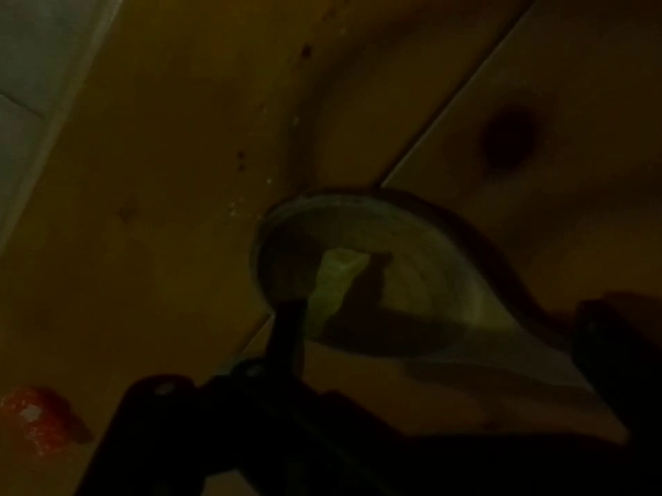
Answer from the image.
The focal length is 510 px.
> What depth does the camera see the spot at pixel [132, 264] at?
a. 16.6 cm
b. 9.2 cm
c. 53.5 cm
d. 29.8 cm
a
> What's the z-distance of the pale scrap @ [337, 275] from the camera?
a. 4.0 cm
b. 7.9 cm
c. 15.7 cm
c
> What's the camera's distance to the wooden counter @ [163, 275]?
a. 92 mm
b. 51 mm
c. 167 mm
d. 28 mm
c
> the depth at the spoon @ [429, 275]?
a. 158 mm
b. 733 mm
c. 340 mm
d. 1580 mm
a
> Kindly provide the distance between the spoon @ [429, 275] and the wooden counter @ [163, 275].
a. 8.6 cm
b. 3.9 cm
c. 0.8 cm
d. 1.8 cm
a
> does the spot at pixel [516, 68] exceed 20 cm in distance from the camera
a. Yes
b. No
b
